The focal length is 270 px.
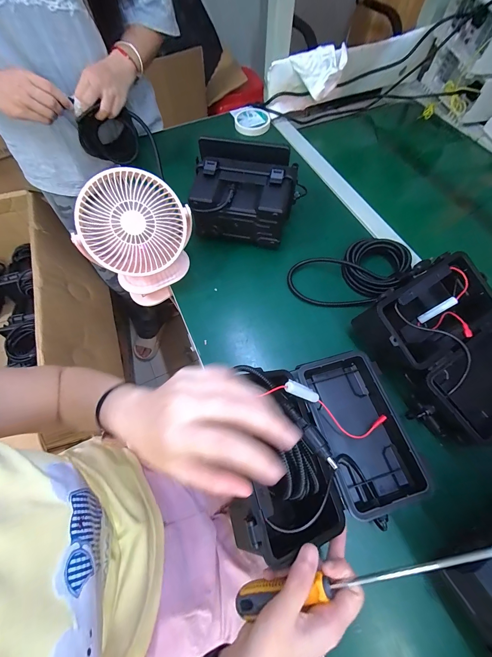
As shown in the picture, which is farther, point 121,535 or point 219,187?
point 219,187

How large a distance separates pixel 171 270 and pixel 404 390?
42.4 centimetres

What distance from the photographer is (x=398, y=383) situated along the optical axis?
15.64 inches

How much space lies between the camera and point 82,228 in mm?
383

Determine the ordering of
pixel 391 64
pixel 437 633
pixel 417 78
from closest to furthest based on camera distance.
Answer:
pixel 437 633 < pixel 391 64 < pixel 417 78

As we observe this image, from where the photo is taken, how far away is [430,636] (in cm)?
29.3

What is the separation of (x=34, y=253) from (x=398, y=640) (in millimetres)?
1019

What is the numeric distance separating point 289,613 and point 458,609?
209 mm

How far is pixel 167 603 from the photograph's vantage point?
0.354 metres

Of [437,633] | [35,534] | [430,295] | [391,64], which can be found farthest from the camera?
[391,64]

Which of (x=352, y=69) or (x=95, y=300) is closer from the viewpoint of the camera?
(x=352, y=69)

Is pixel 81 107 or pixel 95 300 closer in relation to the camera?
pixel 81 107

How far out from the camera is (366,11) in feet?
5.098

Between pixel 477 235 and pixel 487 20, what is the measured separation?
1.464 feet

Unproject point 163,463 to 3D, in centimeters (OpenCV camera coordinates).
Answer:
(-6.6, 10.7, 21.5)

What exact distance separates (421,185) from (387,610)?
3.220ft

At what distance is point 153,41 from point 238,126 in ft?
0.768

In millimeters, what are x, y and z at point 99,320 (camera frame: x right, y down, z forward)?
(-433, -24, 797)

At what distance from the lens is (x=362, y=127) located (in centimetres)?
79.1

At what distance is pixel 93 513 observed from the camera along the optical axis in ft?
0.852

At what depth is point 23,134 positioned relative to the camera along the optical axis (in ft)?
1.911

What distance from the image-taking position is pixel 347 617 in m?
0.229

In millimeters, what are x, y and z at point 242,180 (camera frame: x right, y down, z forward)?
(-5, -248, 451)
